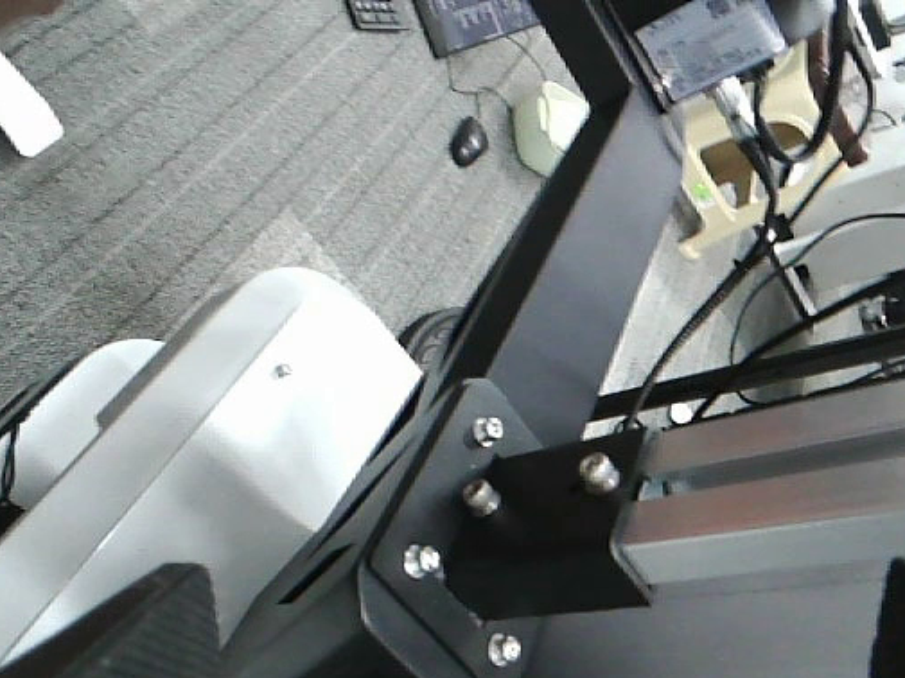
If I nudge the gripper to the left, will it move away from the grey metal rail @ 875,486?
Answer:
Yes
To put the grey metal rail @ 875,486 where the black bolted bracket @ 535,521 is, should it go right or left in the photo?
Answer:
Left
